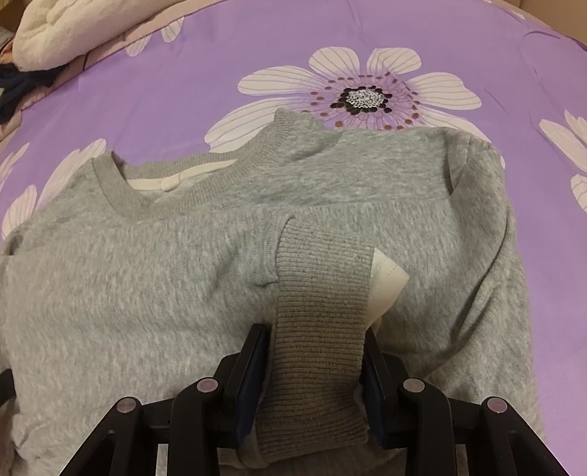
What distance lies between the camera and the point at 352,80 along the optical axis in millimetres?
230

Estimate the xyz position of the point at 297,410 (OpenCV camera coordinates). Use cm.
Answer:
(0.1, 5.8, 8.3)

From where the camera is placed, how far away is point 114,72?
336mm

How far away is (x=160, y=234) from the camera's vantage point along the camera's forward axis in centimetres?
12.7

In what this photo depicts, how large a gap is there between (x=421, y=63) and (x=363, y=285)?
0.933 ft

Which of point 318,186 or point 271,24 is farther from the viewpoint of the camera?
point 271,24

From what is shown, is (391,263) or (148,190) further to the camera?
(148,190)

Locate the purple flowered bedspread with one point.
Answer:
(547, 62)

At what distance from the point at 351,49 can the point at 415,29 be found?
11.1cm

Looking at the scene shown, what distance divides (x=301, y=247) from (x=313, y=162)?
74 mm

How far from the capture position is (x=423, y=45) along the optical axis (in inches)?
10.46

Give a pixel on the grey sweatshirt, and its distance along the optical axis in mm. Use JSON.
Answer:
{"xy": [134, 296], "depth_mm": 109}

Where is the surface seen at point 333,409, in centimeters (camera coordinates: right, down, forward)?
(1.3, 5.8, 8.2)

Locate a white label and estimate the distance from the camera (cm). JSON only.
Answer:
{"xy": [386, 277], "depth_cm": 10.0}

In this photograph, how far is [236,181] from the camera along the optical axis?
16.2cm

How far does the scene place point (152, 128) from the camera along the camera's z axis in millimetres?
224

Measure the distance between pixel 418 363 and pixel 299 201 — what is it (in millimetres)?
98

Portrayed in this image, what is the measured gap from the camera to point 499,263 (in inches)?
3.75

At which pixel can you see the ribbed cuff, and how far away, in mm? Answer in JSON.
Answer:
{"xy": [322, 314], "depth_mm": 92}

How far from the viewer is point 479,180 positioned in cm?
11.6

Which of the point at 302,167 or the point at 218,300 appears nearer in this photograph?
the point at 218,300
